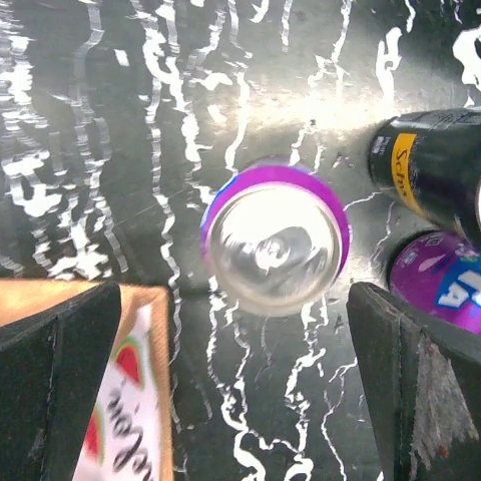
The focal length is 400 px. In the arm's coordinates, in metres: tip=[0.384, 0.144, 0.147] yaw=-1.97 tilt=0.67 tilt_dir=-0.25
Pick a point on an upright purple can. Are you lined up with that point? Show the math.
Upright purple can: pixel (276, 239)
Going straight down, the gripper lands at: (239, 278)
Gap right in the picture ≈ 0.015 m
Gap up in the picture ≈ 0.017 m
Picture right, in the arm's axes = (cos(yaw), sin(yaw)) = (cos(-1.97), sin(-1.97)) = (-0.389, -0.921)
Picture up, in the arm's axes = (-sin(yaw), cos(yaw)) = (0.921, -0.389)
Move = gap right * picture right + gap up * picture up = 0.015 * (-0.389, -0.921) + 0.017 * (0.921, -0.389) = (0.010, -0.020) m
Target = tip + move = (0.384, 0.144) + (0.010, -0.020) = (0.394, 0.124) m
Length of the move = sqrt(0.010^2 + (-0.020)^2) = 0.022 m
Lined up (within 0.02 m)? 0.022 >= 0.02, so no
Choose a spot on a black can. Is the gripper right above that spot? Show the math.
Black can: pixel (466, 165)
Going straight down, the gripper lands at: (239, 278)
Gap right in the picture ≈ 0.076 m
Gap up in the picture ≈ 0.047 m
Picture right, in the arm's axes = (cos(yaw), sin(yaw)) = (cos(-1.97), sin(-1.97)) = (-0.389, -0.921)
Picture up, in the arm's axes = (-sin(yaw), cos(yaw)) = (0.921, -0.389)
Move = gap right * picture right + gap up * picture up = 0.076 * (-0.389, -0.921) + 0.047 * (0.921, -0.389) = (0.014, -0.088) m
Target = tip + move = (0.384, 0.144) + (0.014, -0.088) = (0.398, 0.056) m
Length of the move = sqrt(0.014^2 + (-0.088)^2) = 0.089 m
Lined up (within 0.02 m)? 0.089 >= 0.02, so no
